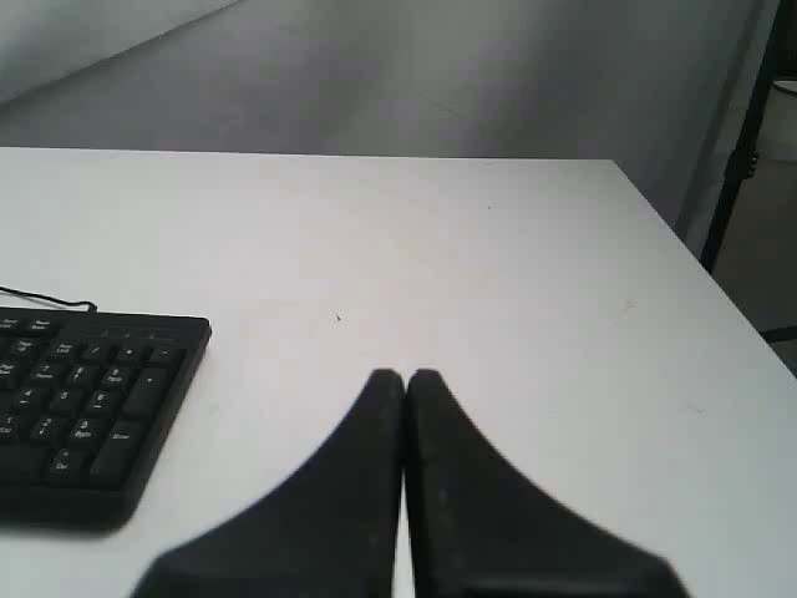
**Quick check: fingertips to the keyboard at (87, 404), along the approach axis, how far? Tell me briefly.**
Roughly 19.0 cm.

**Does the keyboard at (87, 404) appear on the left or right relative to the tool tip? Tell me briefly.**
It's left for the keyboard at (87, 404).

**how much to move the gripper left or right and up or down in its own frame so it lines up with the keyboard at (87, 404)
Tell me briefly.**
Move 16.7 cm left and 10.9 cm down.

